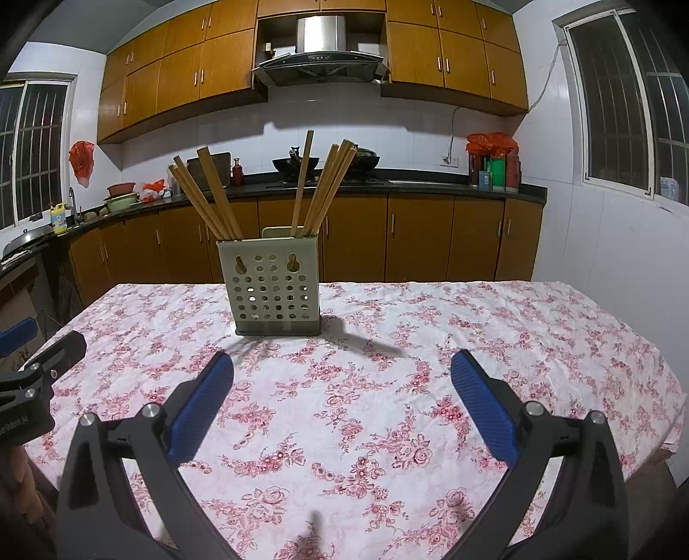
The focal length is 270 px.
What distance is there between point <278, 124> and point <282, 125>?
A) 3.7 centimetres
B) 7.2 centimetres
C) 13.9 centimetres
A

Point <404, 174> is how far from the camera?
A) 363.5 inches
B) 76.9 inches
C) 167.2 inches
B

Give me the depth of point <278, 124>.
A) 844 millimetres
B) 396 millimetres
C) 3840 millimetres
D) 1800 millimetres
D

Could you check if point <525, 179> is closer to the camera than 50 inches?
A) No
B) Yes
A

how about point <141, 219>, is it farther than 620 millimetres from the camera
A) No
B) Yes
B

